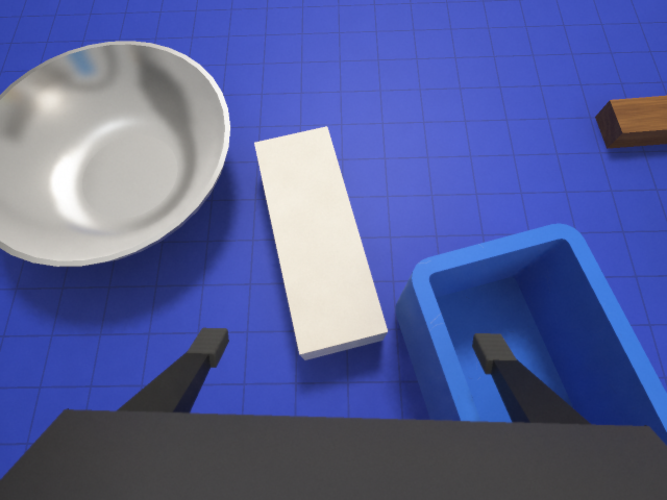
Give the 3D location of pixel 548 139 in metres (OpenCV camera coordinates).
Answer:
(0.148, -0.076, 0.280)

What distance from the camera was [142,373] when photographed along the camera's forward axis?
0.761 feet

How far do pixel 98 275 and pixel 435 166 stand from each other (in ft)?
0.745

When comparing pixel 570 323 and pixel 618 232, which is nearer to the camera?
pixel 570 323

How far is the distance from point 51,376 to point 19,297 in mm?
56

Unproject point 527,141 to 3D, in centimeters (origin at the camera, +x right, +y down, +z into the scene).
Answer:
(13.3, -7.5, 28.0)

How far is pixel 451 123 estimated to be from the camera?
287 millimetres

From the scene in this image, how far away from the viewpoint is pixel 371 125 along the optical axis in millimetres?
288

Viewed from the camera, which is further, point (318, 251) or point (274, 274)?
point (274, 274)

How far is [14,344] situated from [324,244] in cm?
19.2

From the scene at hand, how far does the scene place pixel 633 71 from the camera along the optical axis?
11.76 inches

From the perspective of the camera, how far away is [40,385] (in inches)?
9.09

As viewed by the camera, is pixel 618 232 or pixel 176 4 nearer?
pixel 618 232

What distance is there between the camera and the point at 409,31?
318 mm

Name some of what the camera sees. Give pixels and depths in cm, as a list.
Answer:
- block (319, 245): 22.5 cm
- bin (538, 324): 23.0 cm
- bowl (106, 152): 28.1 cm

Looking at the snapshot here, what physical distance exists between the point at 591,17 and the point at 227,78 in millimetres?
286

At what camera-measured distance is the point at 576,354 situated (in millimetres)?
202

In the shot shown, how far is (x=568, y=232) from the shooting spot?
187 mm
